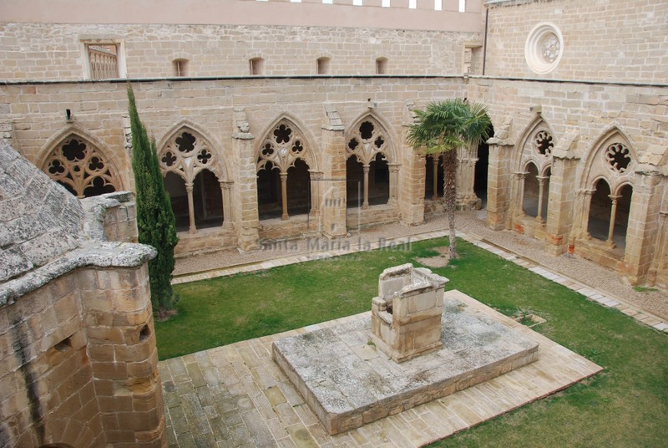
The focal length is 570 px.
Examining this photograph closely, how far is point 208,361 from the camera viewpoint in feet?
31.4

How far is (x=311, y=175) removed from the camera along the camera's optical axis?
15531 millimetres

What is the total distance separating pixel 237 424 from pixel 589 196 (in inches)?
393

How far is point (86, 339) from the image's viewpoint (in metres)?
5.24

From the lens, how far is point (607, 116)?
41.5ft

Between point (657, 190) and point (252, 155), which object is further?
point (252, 155)

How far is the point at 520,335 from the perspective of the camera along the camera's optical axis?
383 inches

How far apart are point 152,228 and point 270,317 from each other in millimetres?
2820

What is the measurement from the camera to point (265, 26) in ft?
60.7

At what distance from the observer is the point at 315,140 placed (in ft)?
49.8

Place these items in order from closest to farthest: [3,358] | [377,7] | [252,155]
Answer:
[3,358]
[252,155]
[377,7]

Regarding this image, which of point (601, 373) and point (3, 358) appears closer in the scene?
point (3, 358)

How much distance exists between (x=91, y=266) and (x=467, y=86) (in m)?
14.2

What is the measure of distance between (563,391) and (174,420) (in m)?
5.83

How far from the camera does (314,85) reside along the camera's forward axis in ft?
48.5

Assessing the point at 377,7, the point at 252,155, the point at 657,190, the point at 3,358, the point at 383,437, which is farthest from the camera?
the point at 377,7

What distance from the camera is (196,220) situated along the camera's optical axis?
59.3 feet

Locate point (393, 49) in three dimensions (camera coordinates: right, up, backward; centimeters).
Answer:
(220, 641, -2081)

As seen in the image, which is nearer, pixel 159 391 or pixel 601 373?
pixel 159 391

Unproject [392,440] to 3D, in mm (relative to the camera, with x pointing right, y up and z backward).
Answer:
(796, -2931, -7652)

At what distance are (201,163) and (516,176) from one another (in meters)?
8.52

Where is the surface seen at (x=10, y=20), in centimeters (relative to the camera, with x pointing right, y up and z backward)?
(-901, 566, -1575)

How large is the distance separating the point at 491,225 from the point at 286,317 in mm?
7622
